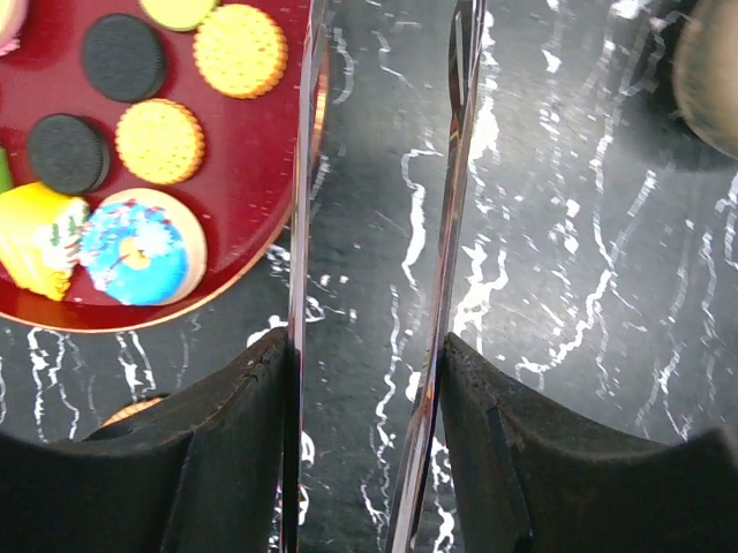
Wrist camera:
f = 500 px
Of pixel (x=217, y=491) and pixel (x=153, y=343), the camera is farther from pixel (x=153, y=343).
Taking depth into account, pixel (x=153, y=343) and pixel (x=524, y=273) are 24.3 cm apart.
The actual distance between pixel (x=234, y=274) and pixel (x=217, y=491) is close to 22.2 cm.
